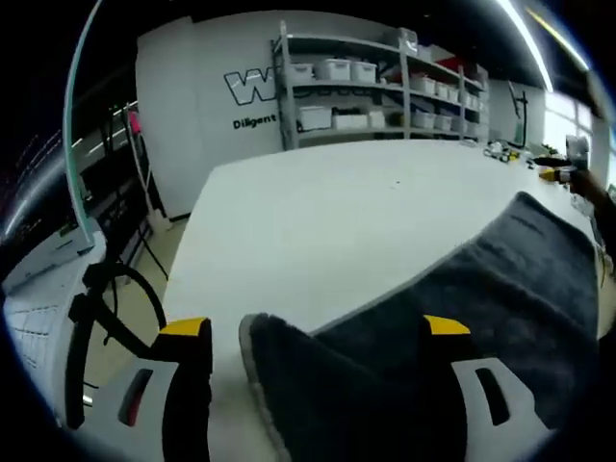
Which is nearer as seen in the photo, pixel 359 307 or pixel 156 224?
pixel 359 307

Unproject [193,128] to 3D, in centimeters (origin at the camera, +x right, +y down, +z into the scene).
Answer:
(-138.7, -119.7, 188.8)

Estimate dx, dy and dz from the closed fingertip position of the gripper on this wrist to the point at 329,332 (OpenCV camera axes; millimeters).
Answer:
(18, 39, 38)

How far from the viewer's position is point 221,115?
2014mm

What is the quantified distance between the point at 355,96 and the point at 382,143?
2236mm

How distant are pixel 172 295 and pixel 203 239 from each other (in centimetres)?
12.9

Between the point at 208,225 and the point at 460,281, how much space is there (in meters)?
0.416

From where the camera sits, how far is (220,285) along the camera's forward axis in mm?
226

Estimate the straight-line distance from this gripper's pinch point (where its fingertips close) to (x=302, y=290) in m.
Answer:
0.090

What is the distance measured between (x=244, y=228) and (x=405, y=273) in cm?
25.8

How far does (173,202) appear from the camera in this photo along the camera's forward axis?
220.8cm

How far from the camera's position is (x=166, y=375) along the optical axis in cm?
12.0

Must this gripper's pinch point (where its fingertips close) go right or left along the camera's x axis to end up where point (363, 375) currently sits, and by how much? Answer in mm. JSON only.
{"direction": "right", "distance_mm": 42}

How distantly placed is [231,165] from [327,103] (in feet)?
7.616

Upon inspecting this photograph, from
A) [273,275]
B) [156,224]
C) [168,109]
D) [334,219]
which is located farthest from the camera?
[156,224]

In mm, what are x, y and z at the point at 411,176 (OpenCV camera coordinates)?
(266, -144, 487)

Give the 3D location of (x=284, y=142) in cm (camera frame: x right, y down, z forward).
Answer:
(-36.7, -116.4, 252.9)

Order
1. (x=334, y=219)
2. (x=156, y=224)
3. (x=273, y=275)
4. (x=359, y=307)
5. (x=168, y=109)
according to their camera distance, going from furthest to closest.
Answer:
(x=156, y=224), (x=168, y=109), (x=334, y=219), (x=273, y=275), (x=359, y=307)

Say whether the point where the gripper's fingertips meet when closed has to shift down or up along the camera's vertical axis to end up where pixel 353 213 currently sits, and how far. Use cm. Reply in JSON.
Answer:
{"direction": "up", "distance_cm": 8.0}

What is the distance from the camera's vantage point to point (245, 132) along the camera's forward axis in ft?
7.427

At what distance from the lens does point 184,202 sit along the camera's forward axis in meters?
2.281

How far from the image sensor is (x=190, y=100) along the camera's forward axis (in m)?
1.681

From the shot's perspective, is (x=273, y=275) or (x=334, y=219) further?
(x=334, y=219)

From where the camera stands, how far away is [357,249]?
26.1 cm

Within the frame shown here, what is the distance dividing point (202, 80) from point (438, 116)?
3.496m

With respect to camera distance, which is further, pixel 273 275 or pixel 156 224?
pixel 156 224

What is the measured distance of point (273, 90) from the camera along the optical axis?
2140mm
